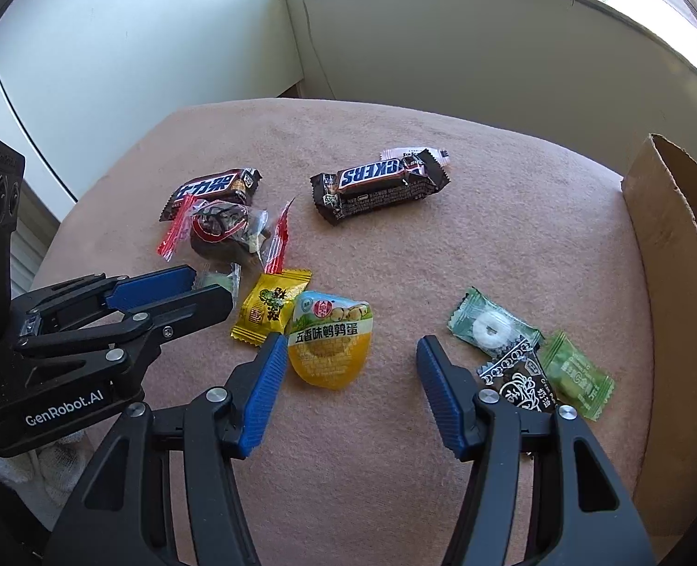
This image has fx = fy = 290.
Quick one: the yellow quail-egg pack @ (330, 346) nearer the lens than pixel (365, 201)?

Yes

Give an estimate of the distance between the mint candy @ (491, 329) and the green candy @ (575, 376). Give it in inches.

About 2 in, straight-line.

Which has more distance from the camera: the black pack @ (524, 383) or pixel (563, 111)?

Pixel (563, 111) is more distant.

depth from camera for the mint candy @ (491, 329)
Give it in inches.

Depth: 5 in.

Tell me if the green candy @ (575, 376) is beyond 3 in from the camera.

Yes

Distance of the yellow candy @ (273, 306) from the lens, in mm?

Depth: 134 mm.

